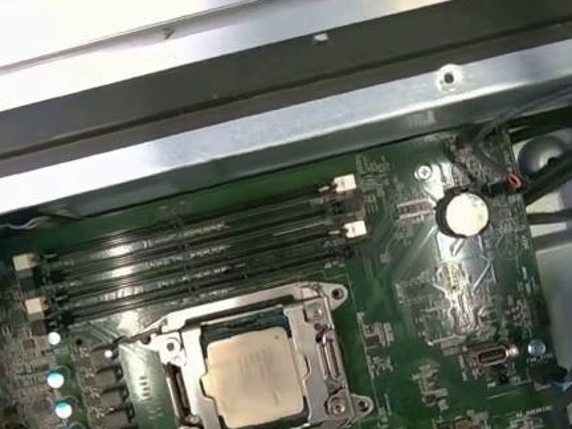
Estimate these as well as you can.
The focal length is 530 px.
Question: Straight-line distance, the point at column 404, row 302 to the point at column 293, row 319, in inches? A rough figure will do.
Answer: 2 inches.

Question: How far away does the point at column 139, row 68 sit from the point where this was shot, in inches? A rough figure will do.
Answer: 11 inches.

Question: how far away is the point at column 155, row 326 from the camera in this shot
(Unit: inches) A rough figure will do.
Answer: 10 inches.

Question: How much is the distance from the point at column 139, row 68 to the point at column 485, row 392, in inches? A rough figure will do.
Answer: 9 inches.

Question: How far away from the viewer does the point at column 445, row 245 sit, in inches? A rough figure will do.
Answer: 10 inches.

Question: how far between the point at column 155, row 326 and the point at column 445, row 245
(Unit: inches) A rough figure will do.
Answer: 6 inches.

